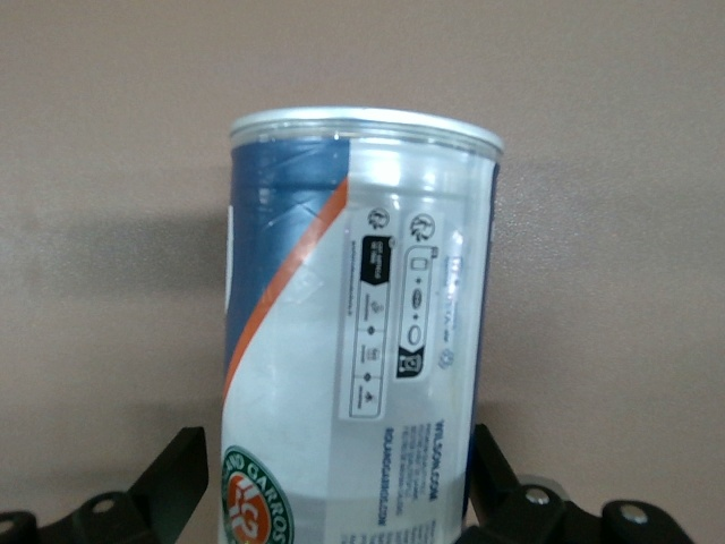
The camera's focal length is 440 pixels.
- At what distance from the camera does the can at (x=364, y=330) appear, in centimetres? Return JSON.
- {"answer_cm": 10.0}
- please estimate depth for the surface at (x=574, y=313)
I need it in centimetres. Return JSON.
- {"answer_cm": 16.2}
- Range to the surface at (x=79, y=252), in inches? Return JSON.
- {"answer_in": 6.6}
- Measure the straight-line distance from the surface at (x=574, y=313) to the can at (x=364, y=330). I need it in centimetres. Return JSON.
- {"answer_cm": 9.9}
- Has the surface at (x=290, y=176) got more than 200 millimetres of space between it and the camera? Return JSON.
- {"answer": false}
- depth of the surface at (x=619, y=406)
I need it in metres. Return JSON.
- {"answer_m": 0.164}
